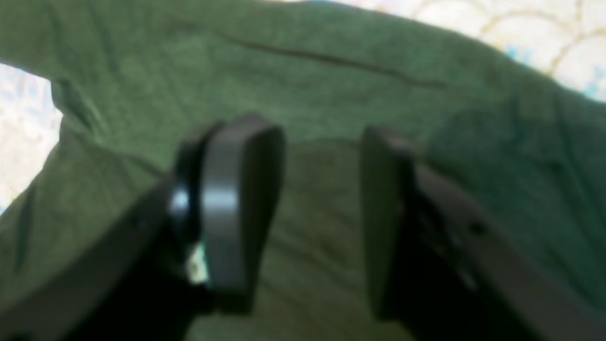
Find the distance between point x=344, y=94 and the camera.
About 20.6 cm

Could you check which is nearer to the camera, point x=593, y=185 or point x=7, y=43?
Point x=593, y=185

Tell me if point x=183, y=1 is farther away than point x=320, y=174.
Yep

Which has the larger depth value, point x=151, y=95 or point x=594, y=168?
Point x=151, y=95

